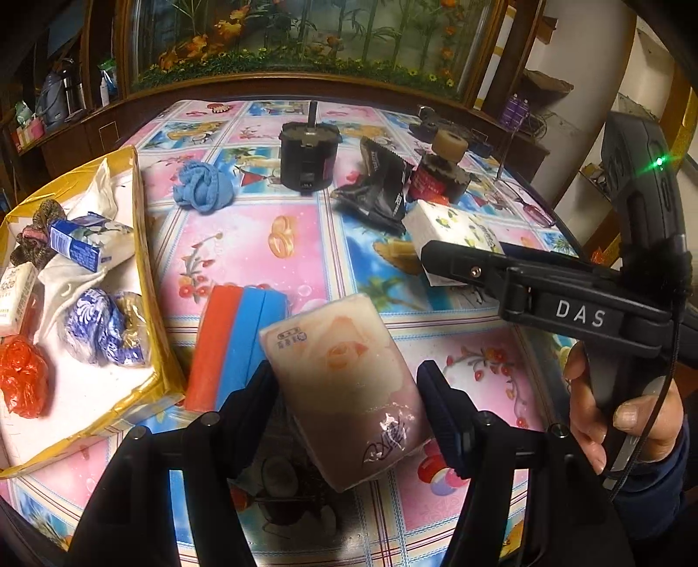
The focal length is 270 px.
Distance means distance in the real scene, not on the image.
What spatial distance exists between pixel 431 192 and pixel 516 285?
200mm

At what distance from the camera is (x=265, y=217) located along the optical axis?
0.232 metres

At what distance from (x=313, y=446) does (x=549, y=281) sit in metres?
0.106

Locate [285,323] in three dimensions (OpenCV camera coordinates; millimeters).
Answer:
(-28, 13, 115)

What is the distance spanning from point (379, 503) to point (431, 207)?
0.180 metres

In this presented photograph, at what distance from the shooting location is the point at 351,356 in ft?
0.363

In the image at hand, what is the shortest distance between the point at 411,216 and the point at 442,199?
9.8 cm

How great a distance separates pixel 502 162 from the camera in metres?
0.381

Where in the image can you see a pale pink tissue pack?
(345,384)

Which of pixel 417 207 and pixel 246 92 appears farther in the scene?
pixel 246 92

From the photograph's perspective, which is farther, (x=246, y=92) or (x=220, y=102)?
(x=246, y=92)

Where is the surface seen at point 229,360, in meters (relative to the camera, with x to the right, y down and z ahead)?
(-0.064, 0.035, 0.131)

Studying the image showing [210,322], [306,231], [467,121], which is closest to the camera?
[210,322]

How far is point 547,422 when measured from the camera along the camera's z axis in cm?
15.3

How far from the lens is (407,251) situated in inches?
9.31

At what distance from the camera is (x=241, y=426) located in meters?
0.073

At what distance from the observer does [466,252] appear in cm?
12.4

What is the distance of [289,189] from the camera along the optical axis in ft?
0.867
